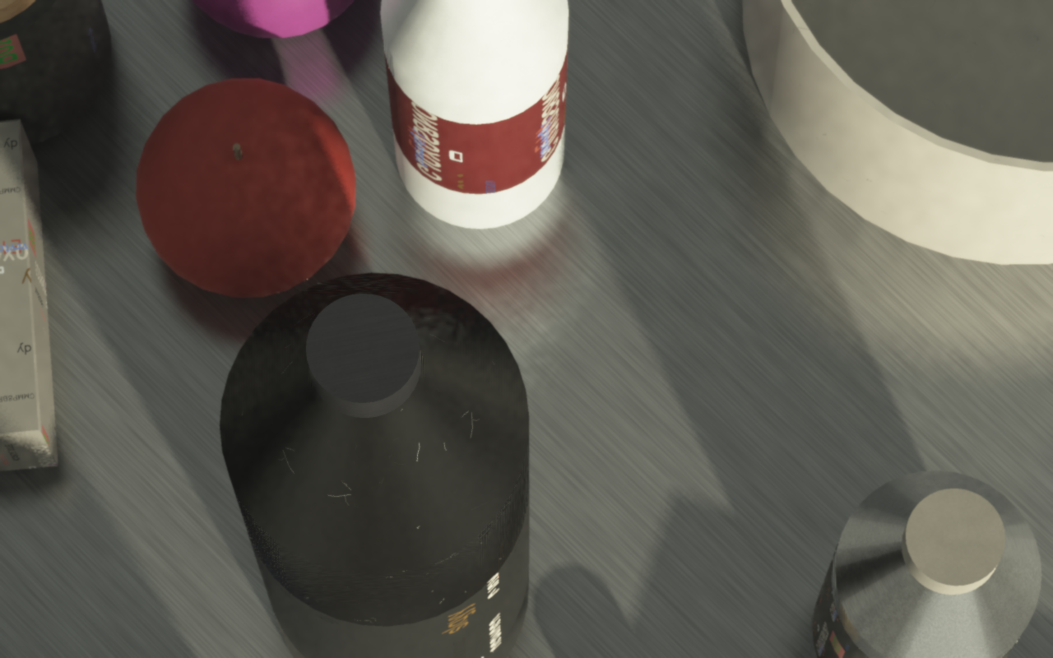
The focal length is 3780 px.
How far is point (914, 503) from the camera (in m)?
1.167
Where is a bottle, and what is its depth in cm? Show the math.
Position in the image: (383, 470)
Opposite edges: (226, 465), (528, 465)
Size in pixels = 528 - 226 = 302 px
Physical size ≈ 8.5 cm
Depth = focal length * physical size / size in pixels = 3780 * 8.5 / 302 = 106.4 cm
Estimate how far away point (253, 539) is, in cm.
111.5
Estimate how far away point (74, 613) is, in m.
1.295
